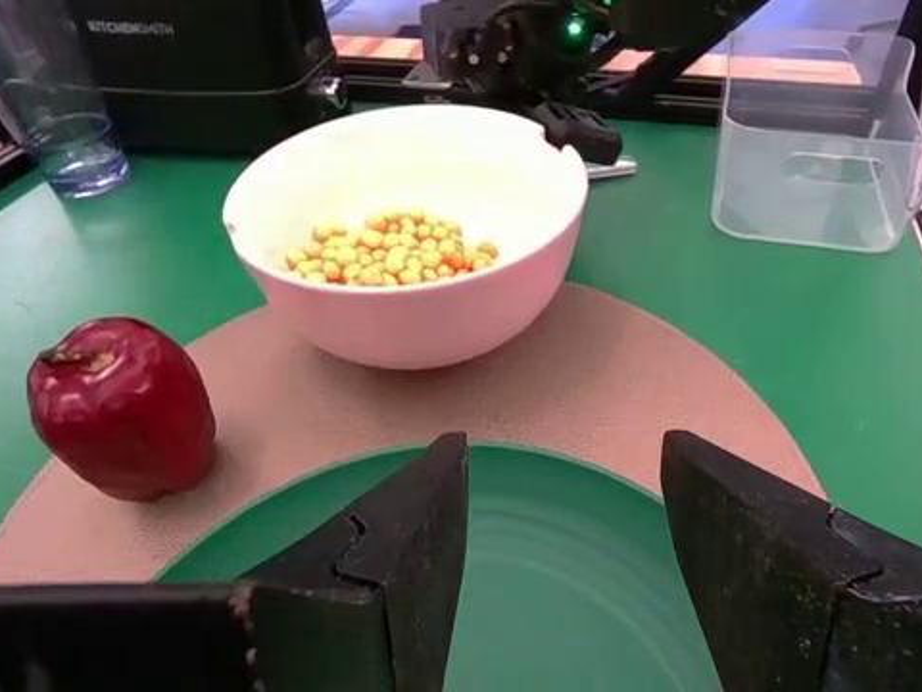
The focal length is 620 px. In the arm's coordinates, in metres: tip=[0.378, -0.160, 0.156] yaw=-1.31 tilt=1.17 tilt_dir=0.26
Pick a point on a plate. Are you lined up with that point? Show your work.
Plate: pixel (542, 616)
Spot straight below the gripper: below the picture
Error right in the picture ≈ 0.003 m
Error up in the picture ≈ 0.037 m
Picture right, in the arm's axes = (cos(yaw), sin(yaw)) = (cos(-1.31), sin(-1.31)) = (0.258, -0.966)
Picture up, in the arm's axes = (-sin(yaw), cos(yaw)) = (0.966, 0.258)
Move = error right × picture right + error up × picture up = 0.003 × (0.258, -0.966) + 0.037 × (0.966, 0.258) = (0.037, 0.007) m
Goal = tip + move = (0.378, -0.160) + (0.037, 0.007) = (0.415, -0.153) m
Length of the move = √(0.037² + 0.007²) = 0.038 m
Lined up (within 0.02 m)? 0.038 ≥ 0.02, so no
